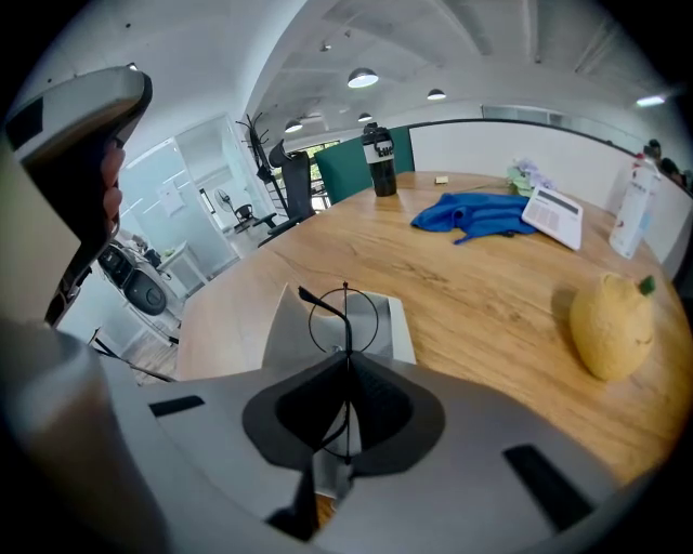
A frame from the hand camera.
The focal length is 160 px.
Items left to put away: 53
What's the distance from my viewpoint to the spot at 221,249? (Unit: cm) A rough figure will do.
263 cm.

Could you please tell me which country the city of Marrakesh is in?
Morocco

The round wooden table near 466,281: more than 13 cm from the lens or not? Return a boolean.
True

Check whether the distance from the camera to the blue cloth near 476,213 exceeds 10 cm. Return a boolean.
True

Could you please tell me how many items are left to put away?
53 items

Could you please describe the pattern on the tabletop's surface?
Natural wood grain

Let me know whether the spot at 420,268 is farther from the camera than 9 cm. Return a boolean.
True

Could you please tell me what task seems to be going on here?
The gripper seems to be handling a thin, round-framed object over a pale box on the table.

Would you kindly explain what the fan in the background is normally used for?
It is normally used to move air and keep people cool.

